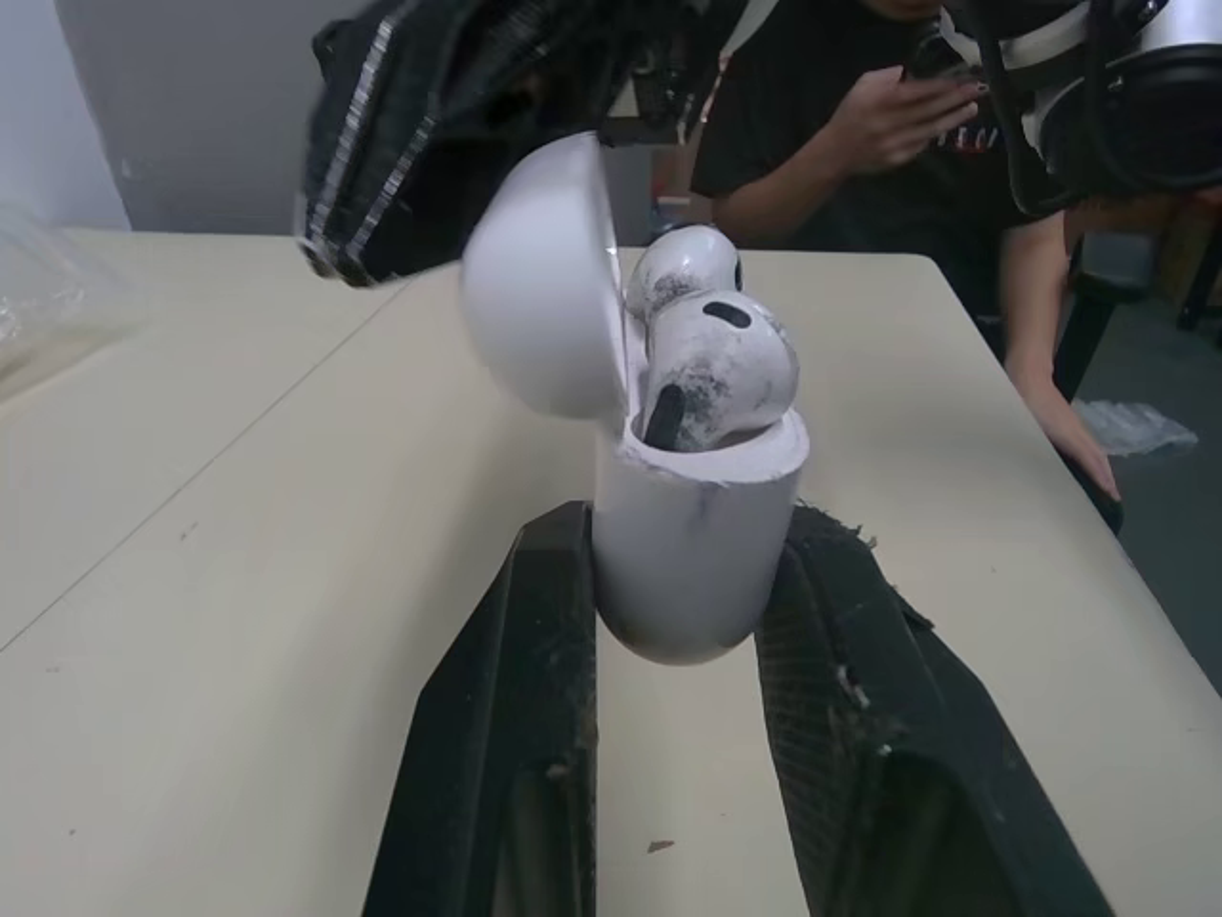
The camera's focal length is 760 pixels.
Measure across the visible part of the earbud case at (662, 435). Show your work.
True span ≈ 5.2 cm
Opposite edges: (530, 155), (753, 627)
Span in pixels = √((753 − 530)² + (627 − 155)²) = 522 px
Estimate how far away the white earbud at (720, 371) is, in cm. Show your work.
True span ≈ 1.4 cm
Opposite edges: (650, 368), (796, 376)
Span in pixels = √((796 − 650)² + (376 − 368)²) = 146 px
Distance from the camera = focal length × true span ÷ span in pixels = 760 × 1.4 ÷ 146 = 7.3 cm
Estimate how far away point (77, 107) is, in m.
0.710
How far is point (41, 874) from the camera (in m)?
0.186
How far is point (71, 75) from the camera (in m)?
0.701
